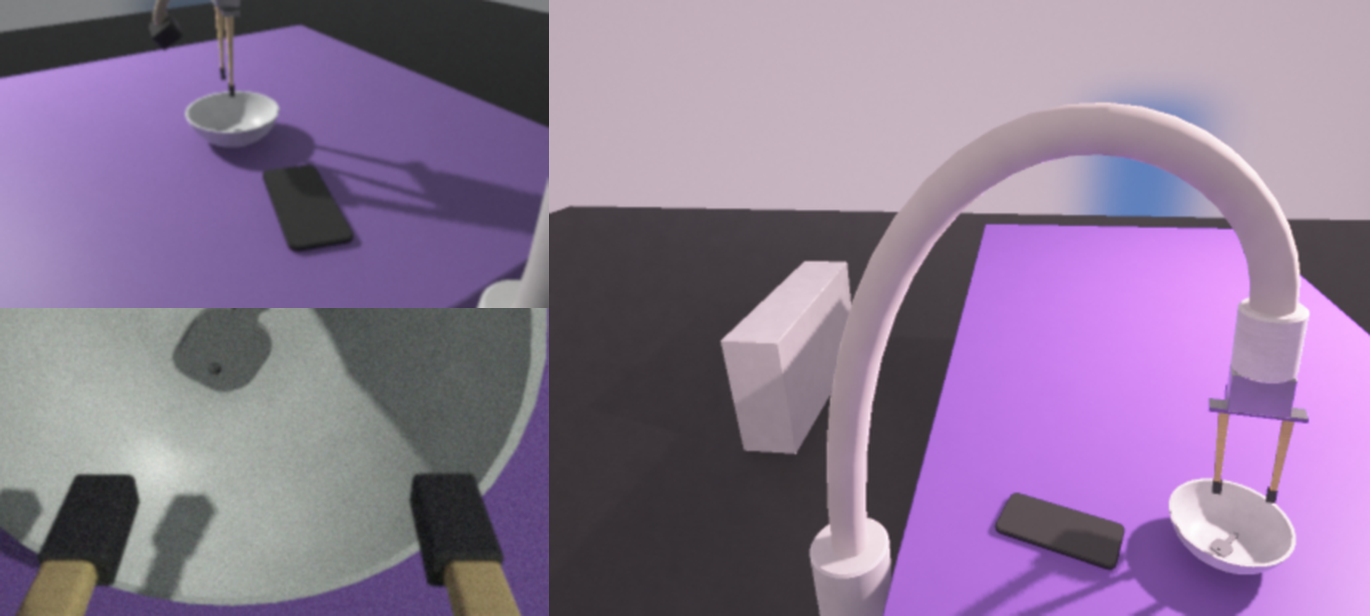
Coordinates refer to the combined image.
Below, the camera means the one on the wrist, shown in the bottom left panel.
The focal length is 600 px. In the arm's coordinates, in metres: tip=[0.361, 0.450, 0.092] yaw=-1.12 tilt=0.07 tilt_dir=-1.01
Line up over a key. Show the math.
Key: at (239, 326)
Going straight down, the gripper lands at: (266, 310)
Error right in the image ≈ -0.008 m
Error up in the image ≈ -0.004 m
Image right, in the arm's axes = (cos(yaw), sin(yaw)) = (cos(-1.12), sin(-1.12)) = (0.436, -0.900)
Image up, in the arm's axes = (-sin(yaw), cos(yaw)) = (0.900, 0.436)
Move = error right × image right + error up × image up = -0.008 × (0.436, -0.900) + (-0.004) × (0.900, 0.436) = (-0.007, 0.005) m
New position = tip + move = (0.361, 0.450) + (-0.007, 0.005) = (0.354, 0.455) m
Distance to move = √((-0.007)² + 0.005²) = 0.009 m
Lined up to begin with (within 0.02 m)? 0.009 < 0.02, so yes
